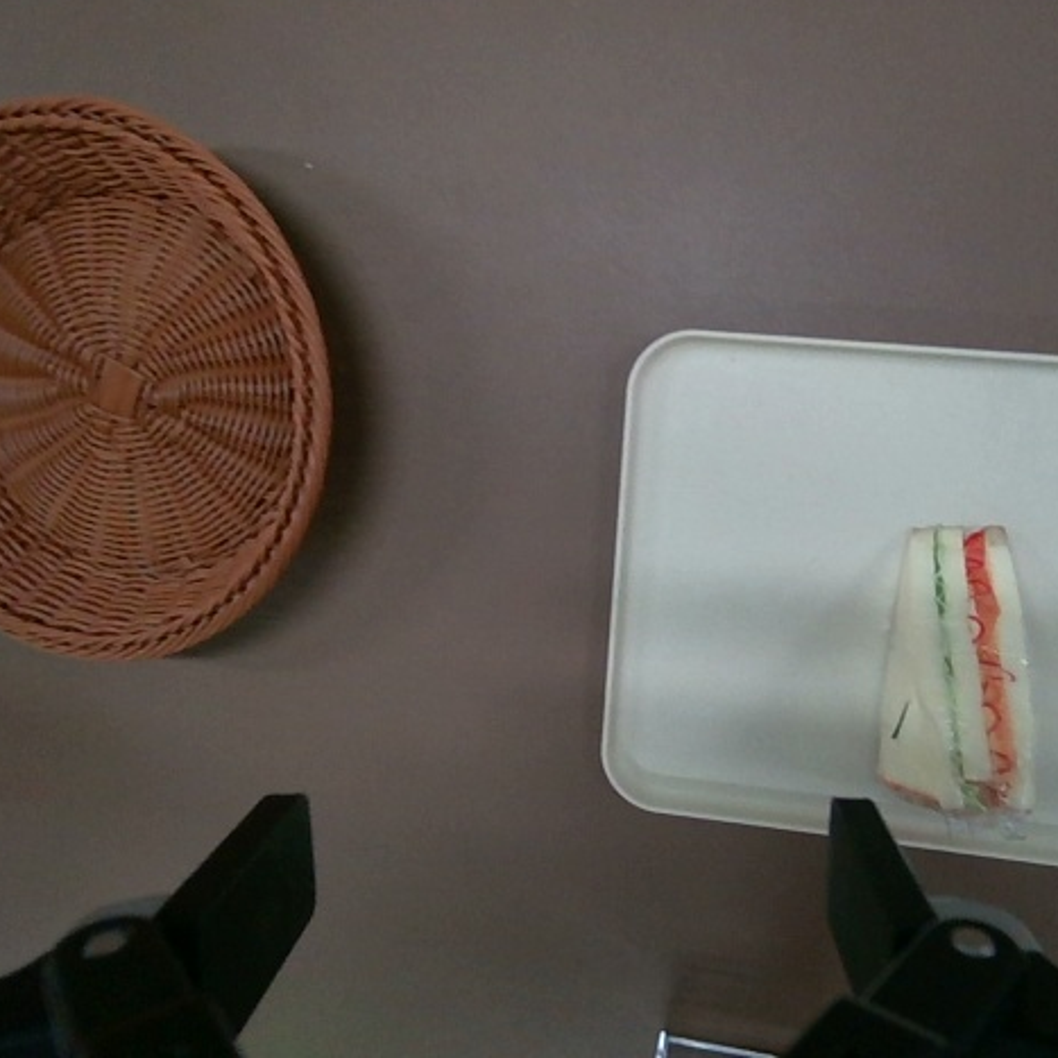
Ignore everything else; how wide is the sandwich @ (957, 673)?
6.8 cm.

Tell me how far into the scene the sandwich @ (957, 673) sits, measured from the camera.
40.9 cm.

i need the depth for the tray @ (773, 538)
47.0 cm.

